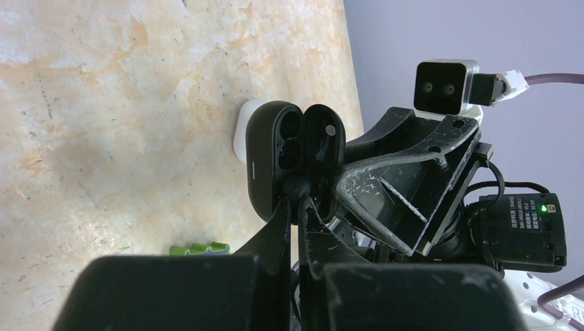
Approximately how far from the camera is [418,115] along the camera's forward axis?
0.835 feet

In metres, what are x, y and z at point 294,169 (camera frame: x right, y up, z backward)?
(-0.001, -0.002, -0.152)

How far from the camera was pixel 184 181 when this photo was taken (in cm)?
24.8

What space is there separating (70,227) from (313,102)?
0.330 meters

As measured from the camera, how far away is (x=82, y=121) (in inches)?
7.31

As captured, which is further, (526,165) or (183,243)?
(526,165)

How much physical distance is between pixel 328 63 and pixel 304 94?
103 millimetres

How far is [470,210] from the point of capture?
0.840 ft

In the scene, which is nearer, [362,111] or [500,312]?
[500,312]

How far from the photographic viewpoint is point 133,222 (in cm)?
21.0

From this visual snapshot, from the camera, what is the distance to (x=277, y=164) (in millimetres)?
144

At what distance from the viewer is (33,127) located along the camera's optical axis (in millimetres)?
165

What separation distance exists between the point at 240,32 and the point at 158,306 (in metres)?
0.321

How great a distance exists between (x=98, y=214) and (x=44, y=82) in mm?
84

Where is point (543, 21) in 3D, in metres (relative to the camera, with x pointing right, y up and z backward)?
(0.385, 0.224, -0.460)

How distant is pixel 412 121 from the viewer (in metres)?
0.232

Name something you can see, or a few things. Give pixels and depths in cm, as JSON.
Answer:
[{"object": "marbled worktop", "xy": [103, 103], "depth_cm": 19.6}, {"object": "black charging case", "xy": [265, 158], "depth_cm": 14.4}, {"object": "black earbud", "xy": [296, 187], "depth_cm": 14.6}]

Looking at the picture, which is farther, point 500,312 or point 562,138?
point 562,138
